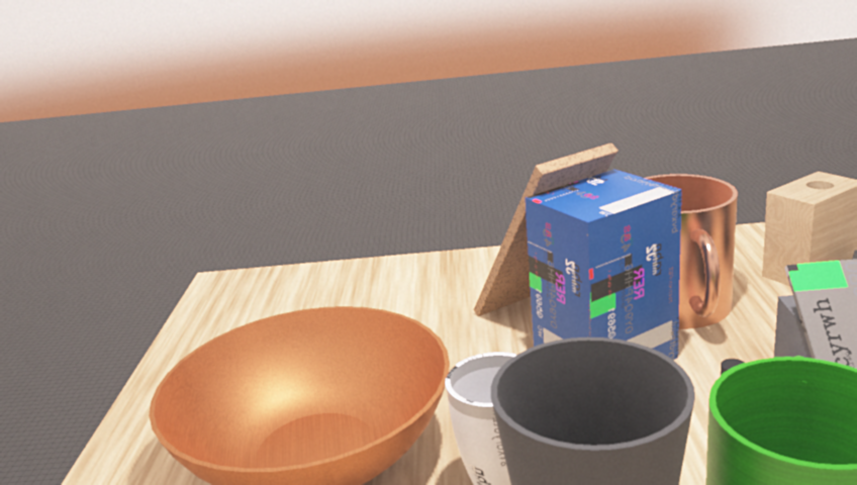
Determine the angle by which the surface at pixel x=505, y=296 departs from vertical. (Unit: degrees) 33°
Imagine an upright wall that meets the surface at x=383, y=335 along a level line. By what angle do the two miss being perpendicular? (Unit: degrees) 62°
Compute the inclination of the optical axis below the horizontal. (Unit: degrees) 23°
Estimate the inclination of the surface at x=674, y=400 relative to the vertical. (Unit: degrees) 7°
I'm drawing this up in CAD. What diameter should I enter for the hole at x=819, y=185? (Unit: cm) 2 cm
